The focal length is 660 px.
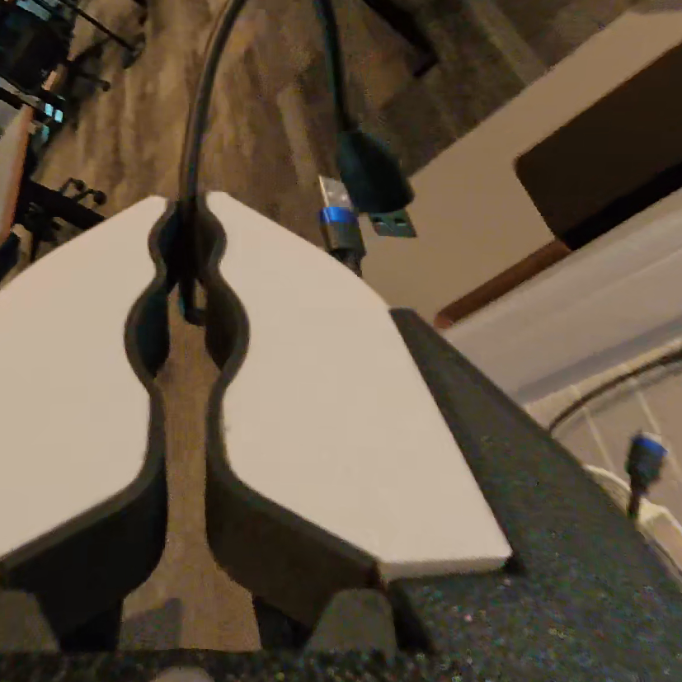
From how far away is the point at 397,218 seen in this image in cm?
16.9

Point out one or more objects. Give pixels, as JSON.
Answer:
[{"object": "thin black USB cable", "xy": [209, 61]}, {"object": "clear tray", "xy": [667, 292]}]

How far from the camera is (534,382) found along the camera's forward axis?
1.761 feet

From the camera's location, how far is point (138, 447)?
7.3 centimetres

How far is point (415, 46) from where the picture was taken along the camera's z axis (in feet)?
6.52

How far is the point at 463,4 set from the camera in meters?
1.94

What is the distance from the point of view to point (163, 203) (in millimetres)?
113

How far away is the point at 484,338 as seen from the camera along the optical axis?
1.555ft

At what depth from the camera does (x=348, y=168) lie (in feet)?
0.53
